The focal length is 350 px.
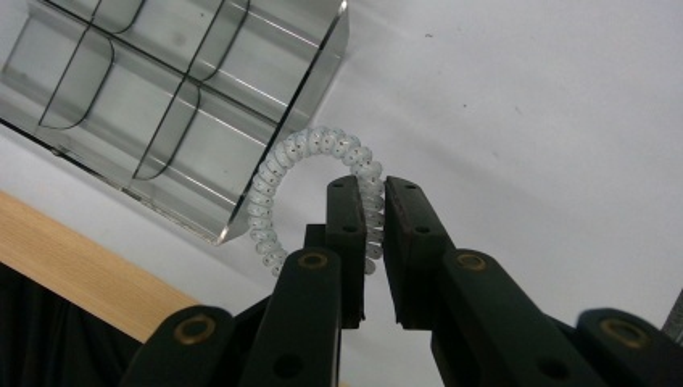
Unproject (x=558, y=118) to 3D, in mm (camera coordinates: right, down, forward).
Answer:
(117, -40, 188)

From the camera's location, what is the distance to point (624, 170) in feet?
0.610

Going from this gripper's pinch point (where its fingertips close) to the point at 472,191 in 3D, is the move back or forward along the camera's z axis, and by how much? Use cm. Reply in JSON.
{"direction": "forward", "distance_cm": 7.9}

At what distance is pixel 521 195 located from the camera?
0.622 ft

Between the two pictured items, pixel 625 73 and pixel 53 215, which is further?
pixel 53 215

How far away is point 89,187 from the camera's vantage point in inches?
8.09

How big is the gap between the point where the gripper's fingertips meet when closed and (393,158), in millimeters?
88

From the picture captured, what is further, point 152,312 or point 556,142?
point 152,312

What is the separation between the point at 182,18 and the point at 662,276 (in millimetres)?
300

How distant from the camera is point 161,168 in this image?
0.202 m

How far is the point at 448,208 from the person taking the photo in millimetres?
192

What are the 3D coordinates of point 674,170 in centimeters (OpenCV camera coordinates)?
(17.7, -1.2, 18.4)

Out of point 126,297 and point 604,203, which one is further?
point 126,297

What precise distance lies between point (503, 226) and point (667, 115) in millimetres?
103

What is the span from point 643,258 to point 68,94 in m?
0.337

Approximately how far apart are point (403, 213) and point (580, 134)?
158mm

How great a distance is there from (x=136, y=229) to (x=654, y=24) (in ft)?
1.005

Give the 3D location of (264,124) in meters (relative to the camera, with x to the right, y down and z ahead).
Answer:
(-0.043, -0.038, 0.198)

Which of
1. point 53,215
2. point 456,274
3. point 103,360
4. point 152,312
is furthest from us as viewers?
point 103,360

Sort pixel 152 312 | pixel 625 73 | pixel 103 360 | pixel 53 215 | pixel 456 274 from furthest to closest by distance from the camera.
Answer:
pixel 103 360 → pixel 152 312 → pixel 53 215 → pixel 625 73 → pixel 456 274

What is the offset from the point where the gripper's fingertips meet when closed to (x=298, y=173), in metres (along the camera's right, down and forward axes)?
(-0.032, -0.018, 0.085)

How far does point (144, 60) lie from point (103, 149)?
0.057 metres

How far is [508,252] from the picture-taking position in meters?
0.190

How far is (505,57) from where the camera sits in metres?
0.189

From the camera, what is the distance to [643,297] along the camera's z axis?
187 millimetres

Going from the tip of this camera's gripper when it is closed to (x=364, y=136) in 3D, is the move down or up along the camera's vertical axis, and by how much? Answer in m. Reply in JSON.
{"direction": "up", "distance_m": 0.038}

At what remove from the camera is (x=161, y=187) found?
0.202m
